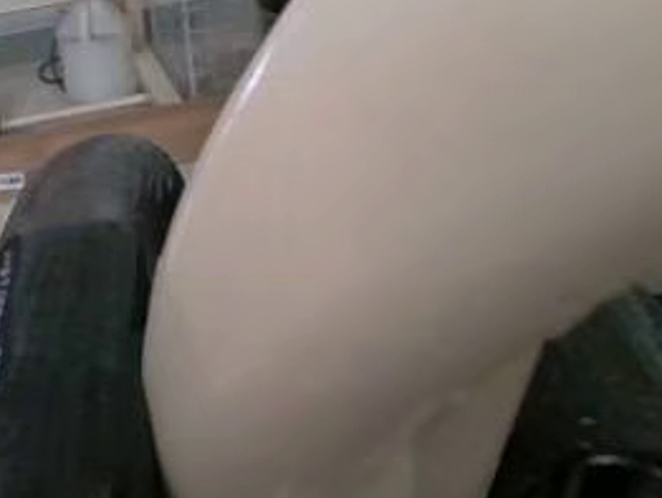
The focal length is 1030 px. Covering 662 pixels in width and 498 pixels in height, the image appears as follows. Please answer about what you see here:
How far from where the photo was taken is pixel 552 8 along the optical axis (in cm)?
5.6

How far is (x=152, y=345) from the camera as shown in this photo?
64 millimetres

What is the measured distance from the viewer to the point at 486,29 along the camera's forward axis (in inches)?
2.30

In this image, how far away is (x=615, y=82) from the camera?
5.5 cm

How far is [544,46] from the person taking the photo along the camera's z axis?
57 mm

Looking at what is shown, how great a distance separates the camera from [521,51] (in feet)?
0.188
